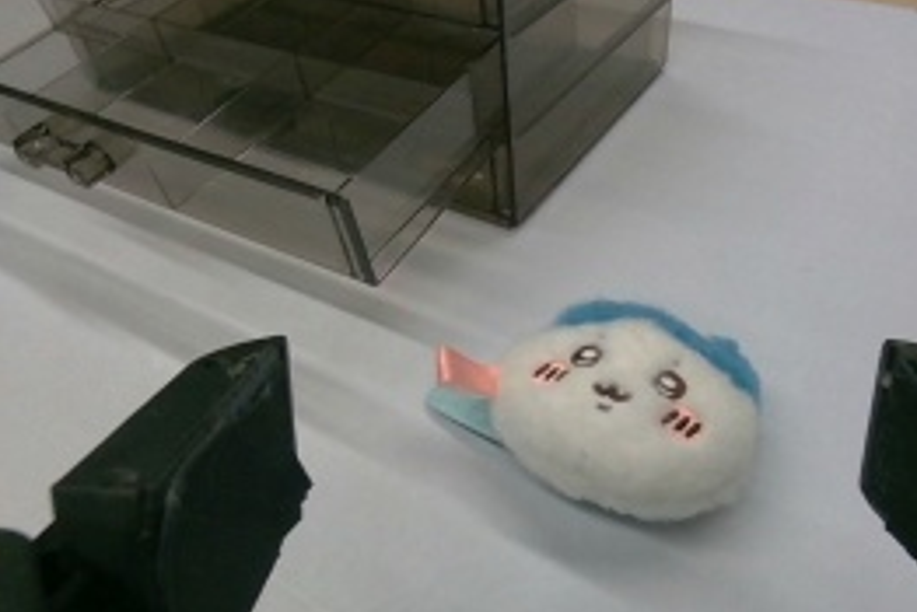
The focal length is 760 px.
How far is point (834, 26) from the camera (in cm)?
36.1
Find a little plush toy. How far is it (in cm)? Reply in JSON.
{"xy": [621, 396], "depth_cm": 17.2}
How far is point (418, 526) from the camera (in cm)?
18.7
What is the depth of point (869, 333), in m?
0.223
